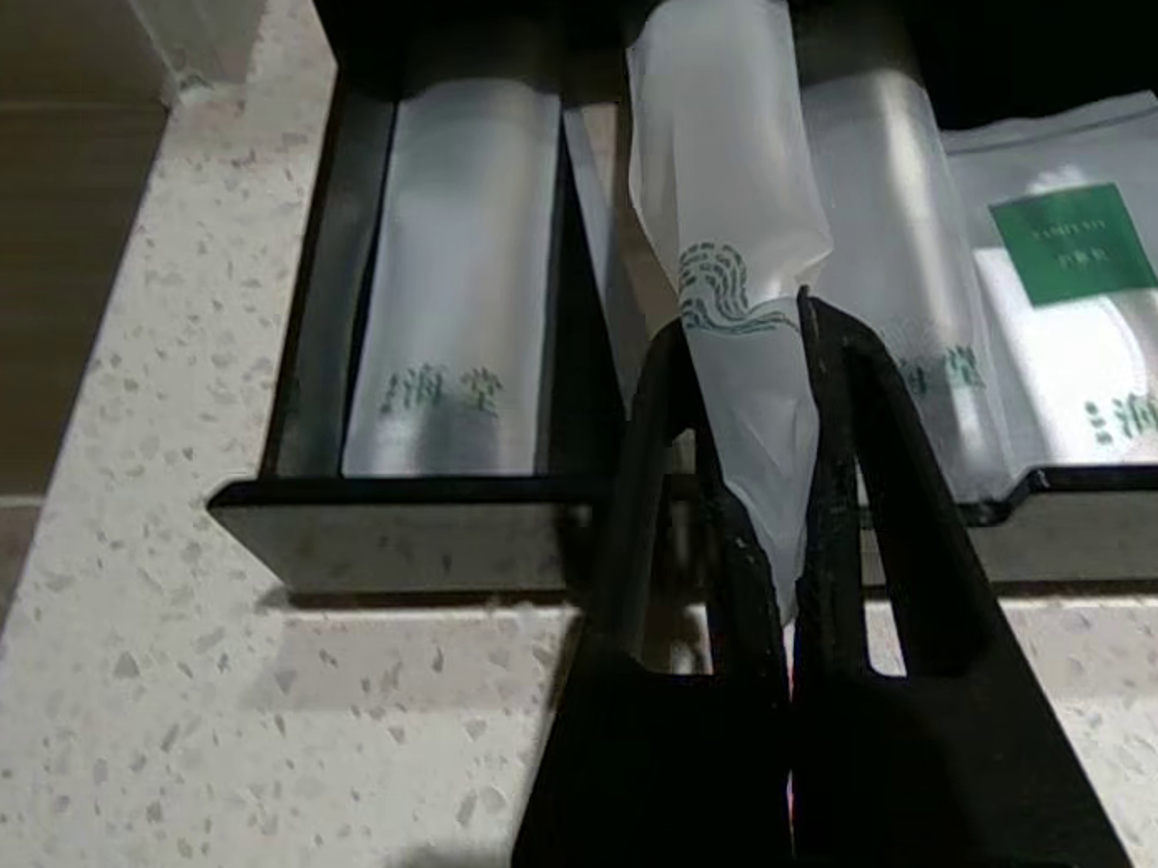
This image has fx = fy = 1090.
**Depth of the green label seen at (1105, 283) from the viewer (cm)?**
about 22 centimetres

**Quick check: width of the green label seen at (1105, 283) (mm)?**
about 28 millimetres

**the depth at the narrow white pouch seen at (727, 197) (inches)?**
about 6 inches

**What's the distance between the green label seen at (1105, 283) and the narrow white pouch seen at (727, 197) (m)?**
about 0.11 metres

